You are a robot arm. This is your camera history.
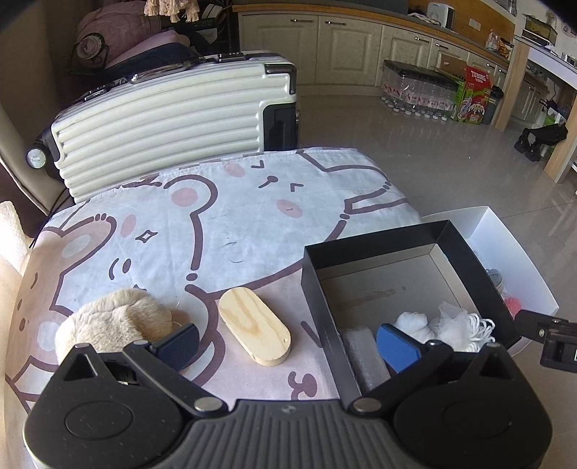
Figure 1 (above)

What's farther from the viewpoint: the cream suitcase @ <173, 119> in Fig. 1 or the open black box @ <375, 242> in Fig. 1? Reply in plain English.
The cream suitcase is farther.
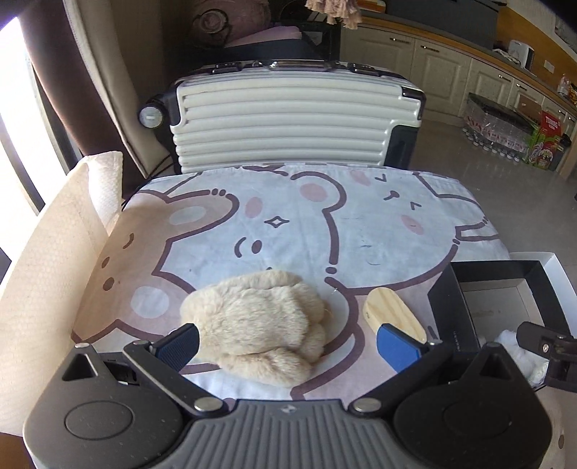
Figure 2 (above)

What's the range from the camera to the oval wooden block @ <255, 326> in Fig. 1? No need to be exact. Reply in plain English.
Around 26 cm.
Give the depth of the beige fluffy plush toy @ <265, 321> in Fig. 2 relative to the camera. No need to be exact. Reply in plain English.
Roughly 24 cm.
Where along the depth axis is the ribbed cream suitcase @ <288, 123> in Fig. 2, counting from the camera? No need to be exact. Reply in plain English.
44 cm.
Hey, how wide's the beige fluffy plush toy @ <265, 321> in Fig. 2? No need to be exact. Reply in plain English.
Somewhere near 15 cm.
